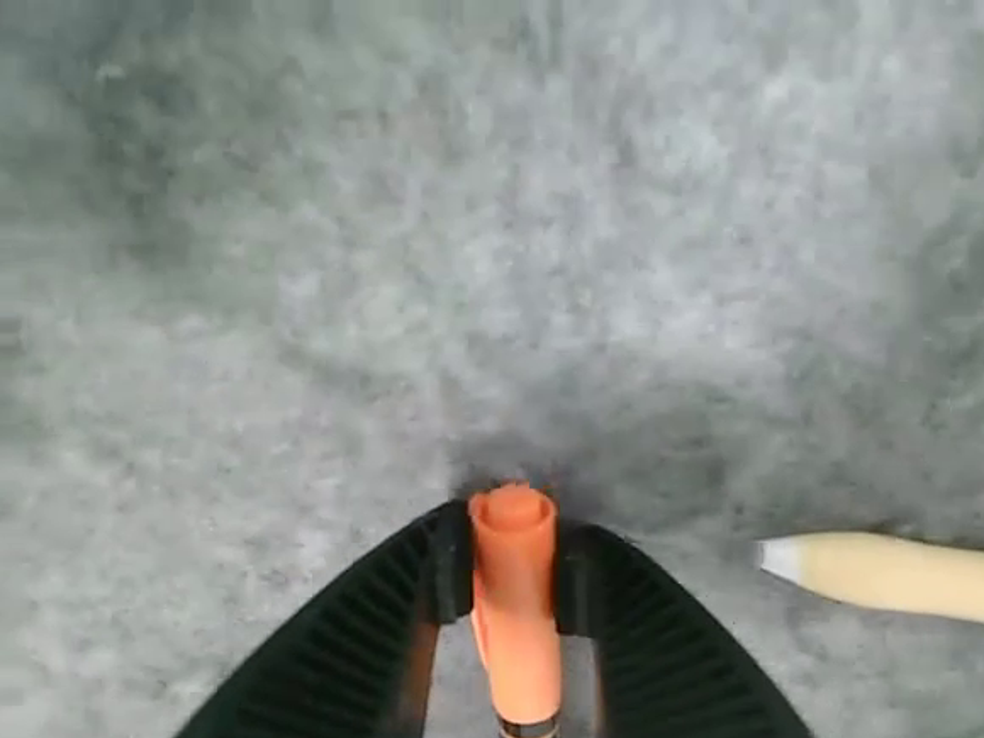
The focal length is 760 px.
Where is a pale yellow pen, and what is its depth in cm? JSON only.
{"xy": [927, 575], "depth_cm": 11.4}
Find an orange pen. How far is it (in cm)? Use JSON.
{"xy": [513, 592], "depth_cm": 11.2}
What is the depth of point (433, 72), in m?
0.092
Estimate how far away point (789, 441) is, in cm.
11.4
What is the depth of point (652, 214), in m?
0.099
